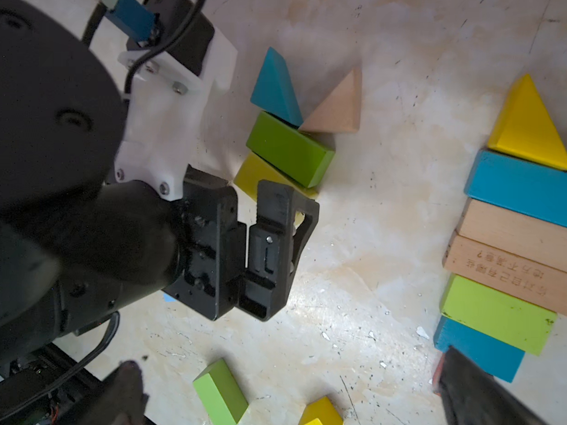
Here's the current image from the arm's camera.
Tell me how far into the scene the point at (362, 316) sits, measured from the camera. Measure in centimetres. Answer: That's 25.6 centimetres.
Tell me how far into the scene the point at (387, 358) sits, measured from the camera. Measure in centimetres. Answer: That's 25.3 centimetres.
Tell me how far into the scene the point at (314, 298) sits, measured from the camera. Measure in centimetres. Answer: That's 27.1 centimetres.
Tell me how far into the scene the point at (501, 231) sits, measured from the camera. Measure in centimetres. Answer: That's 19.8 centimetres.
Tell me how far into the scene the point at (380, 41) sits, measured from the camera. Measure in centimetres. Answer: That's 22.3 centimetres.
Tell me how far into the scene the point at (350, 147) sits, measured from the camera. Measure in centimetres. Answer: That's 24.2 centimetres.
